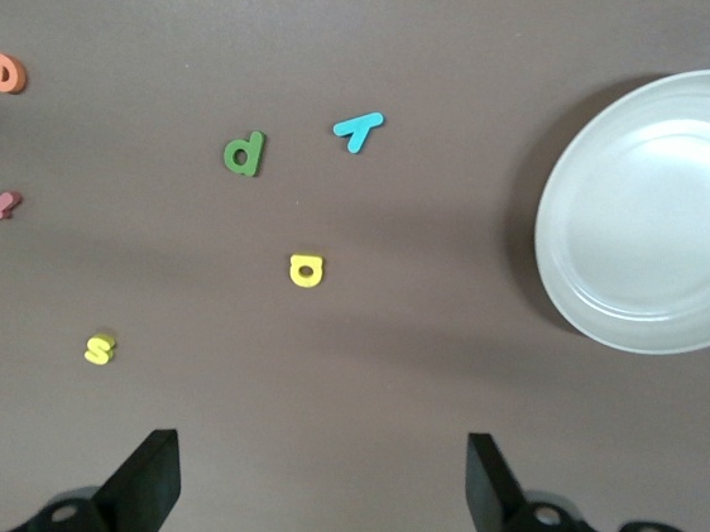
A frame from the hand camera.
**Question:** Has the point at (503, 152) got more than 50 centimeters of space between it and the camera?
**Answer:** No.

